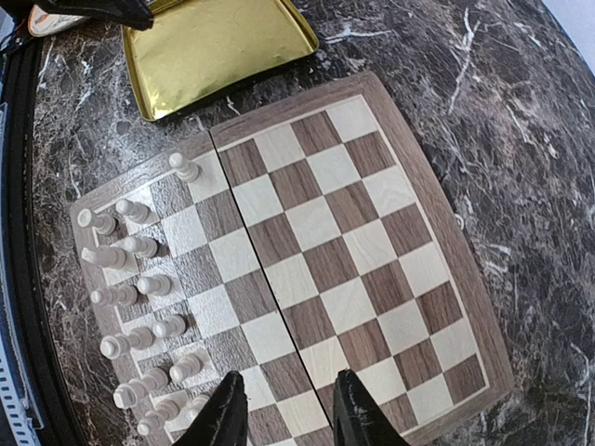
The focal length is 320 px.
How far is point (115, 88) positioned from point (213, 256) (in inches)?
8.59

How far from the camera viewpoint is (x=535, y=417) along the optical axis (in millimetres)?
200

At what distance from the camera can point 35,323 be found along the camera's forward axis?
0.24m

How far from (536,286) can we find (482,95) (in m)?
0.19

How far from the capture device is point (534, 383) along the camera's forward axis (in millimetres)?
207

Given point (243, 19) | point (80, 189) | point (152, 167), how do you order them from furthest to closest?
point (243, 19), point (80, 189), point (152, 167)

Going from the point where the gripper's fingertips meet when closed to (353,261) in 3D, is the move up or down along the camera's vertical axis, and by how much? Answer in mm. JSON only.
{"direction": "up", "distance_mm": 27}

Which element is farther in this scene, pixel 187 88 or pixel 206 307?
pixel 187 88

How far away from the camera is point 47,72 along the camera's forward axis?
29.6cm

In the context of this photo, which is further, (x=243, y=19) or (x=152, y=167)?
(x=243, y=19)

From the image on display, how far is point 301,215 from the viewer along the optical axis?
8.64 inches

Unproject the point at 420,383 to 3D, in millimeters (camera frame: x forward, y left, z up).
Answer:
(194, -93, -113)

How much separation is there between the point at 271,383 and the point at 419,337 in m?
0.11

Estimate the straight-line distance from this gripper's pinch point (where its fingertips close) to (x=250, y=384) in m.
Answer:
0.12

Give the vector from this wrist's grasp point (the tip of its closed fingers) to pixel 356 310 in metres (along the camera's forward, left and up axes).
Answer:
(0.113, -0.045, -0.006)

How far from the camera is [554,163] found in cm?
24.1

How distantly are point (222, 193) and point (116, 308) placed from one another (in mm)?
122

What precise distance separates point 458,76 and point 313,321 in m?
0.27

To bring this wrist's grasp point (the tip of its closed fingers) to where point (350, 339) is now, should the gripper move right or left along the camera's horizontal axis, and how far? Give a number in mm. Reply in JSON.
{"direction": "right", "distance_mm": 41}

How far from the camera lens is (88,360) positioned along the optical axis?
23.3 centimetres

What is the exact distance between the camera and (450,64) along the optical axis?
0.26 metres

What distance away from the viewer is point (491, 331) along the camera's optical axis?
0.646ft

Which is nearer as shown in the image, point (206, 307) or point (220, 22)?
point (206, 307)

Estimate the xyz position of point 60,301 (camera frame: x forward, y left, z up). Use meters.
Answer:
(0.244, 0.217, -0.074)

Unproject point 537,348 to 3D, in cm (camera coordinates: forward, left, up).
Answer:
(21.3, -22.6, -11.3)

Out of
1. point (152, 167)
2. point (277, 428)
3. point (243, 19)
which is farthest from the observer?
point (243, 19)

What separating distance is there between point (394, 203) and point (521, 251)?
136 mm
